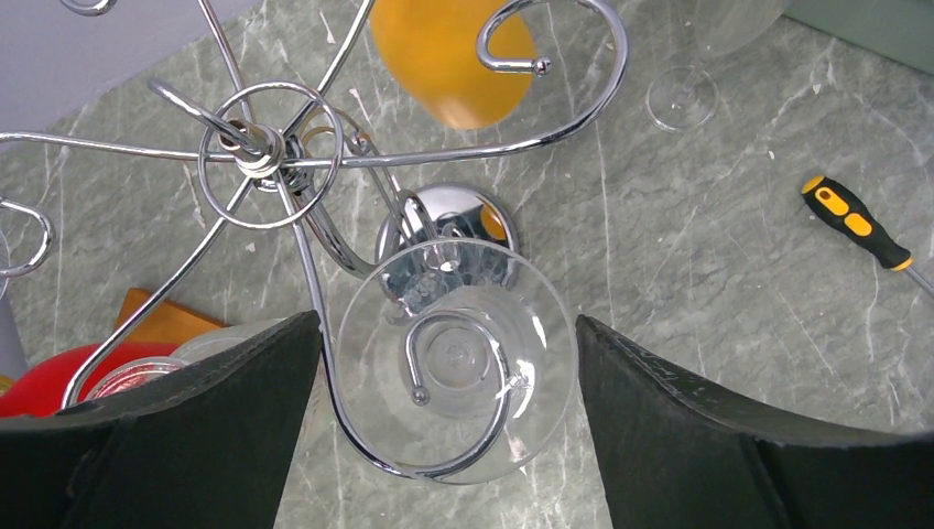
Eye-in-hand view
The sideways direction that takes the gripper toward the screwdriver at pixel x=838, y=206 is right.
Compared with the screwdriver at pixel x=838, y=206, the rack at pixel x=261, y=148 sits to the left in the photo.
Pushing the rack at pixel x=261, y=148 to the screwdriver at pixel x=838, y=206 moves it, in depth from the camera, farther
